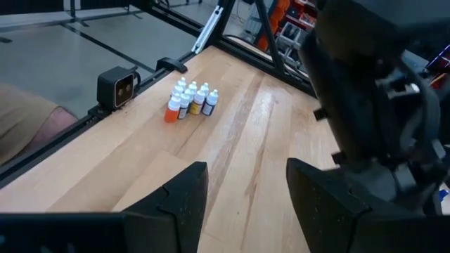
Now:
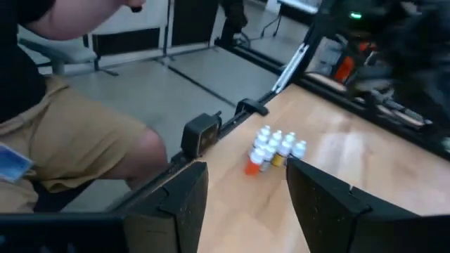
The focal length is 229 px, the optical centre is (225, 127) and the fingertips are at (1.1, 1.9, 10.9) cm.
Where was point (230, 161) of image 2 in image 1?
[149, 112]
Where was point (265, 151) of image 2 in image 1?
[180, 98]
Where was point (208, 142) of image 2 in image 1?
[125, 94]
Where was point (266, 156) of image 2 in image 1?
[182, 103]
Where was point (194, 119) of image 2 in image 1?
[108, 71]
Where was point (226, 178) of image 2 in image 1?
[146, 126]
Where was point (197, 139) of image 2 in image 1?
[112, 89]
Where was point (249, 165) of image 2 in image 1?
[168, 113]
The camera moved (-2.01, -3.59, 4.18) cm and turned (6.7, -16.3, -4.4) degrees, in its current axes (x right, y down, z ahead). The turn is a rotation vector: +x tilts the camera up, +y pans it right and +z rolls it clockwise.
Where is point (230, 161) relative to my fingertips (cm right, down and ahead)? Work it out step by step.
Match in image 1: (149, 112)
Lens distortion: small
Without the rotation = (149, 112) rotated by (-6.7, 16.3, 4.4) degrees = (217, 136)
Parallax in y = 136 - 161 = -25 px
Pixels from centre = 136 - 127 = 9 px
Depth = (focal length × move down - pixels from centre × move ahead) / parallax = (229 × (-3.59) - 9 × 4.18) / (-25) = (-822.11 - 37.62) / (-25) = -859.73 / (-25) = 34.4 cm
Right of the camera ≈ 0.6 cm
Down from the camera ≈ 5.2 cm
From the fingertips = (right, down, depth) - fingertips = (0.6, 5.2, 34.4) - (1.1, 1.9, 10.9) = (-0.5, 3.3, 23.5) cm
If I closed now, would that point be between the fingertips? no
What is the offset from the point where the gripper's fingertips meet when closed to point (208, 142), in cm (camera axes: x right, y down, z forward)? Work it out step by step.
Match in image 1: (125, 94)
Lens distortion: small
Without the rotation = (125, 94) rotated by (-6.7, 16.3, 4.4) degrees = (198, 118)
Parallax in y = 118 - 142 = -24 px
Pixels from centre = 118 - 127 = -9 px
Depth = (focal length × move down - pixels from centre × move ahead) / parallax = (229 × (-3.59) - (-9) × 4.18) / (-24) = (-822.11 - (-37.62)) / (-24) = -784.49 / (-24) = 32.7 cm
Right of the camera = (x - centre x) × depth / focal length = (208 - 225) × 32.7 / 229 = -2.4 cm
Down from the camera = (y - centre y) × depth / focal length = (142 - 127) × 32.7 / 229 = 2.1 cm
From the fingertips = (right, down, depth) - fingertips = (-2.4, 2.1, 32.7) - (1.1, 1.9, 10.9) = (-3.5, 0.2, 21.8) cm
If I closed now, would that point be between the fingertips? no
